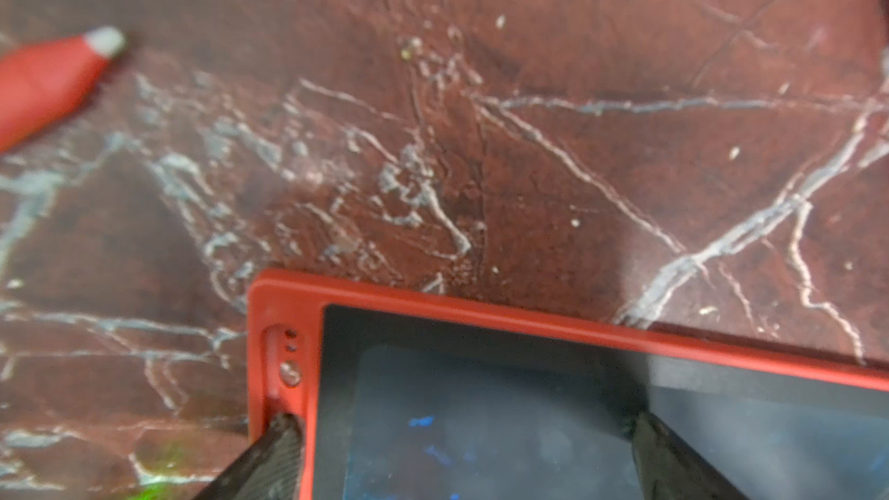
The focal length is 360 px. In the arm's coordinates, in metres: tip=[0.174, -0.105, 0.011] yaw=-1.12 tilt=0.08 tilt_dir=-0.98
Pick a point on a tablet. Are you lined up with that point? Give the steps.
Tablet: at (479, 379)
Spot straight below the gripper: (464, 428)
Gap right in the image ≈ 0.003 m
Gap up in the image ≈ 0.018 m
Image right, in the arm's axes = (cos(yaw), sin(yaw)) = (cos(-1.12), sin(-1.12)) = (0.436, -0.900)
Image up, in the arm's axes = (-sin(yaw), cos(yaw)) = (0.900, 0.436)
Move = gap right · image right + gap up · image up = 0.003 · (0.436, -0.900) + 0.018 · (0.900, 0.436) = (0.018, 0.005) m
Goal = tip + move = (0.174, -0.105) + (0.018, 0.005) = (0.192, -0.100) m
Length of the move = √(0.018² + 0.005²) = 0.019 m
Lined up (within 0.02 m)? 0.019 < 0.02, so yes
